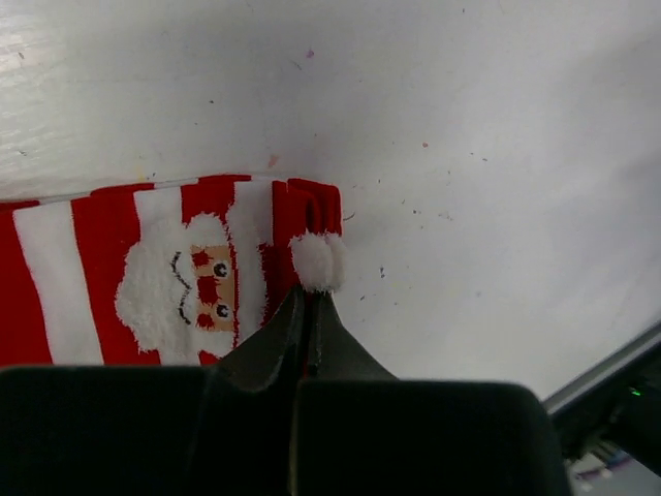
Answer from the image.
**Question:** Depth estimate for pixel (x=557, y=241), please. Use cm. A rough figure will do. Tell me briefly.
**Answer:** About 25cm from the camera.

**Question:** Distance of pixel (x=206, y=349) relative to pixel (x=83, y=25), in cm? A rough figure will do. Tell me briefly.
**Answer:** 12cm or so.

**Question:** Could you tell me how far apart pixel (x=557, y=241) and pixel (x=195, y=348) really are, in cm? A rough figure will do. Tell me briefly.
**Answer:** Estimated: 22cm.

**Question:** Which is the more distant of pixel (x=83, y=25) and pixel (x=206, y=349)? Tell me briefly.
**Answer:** Looks like pixel (x=206, y=349).

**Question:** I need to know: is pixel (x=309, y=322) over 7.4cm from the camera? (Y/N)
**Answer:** Y

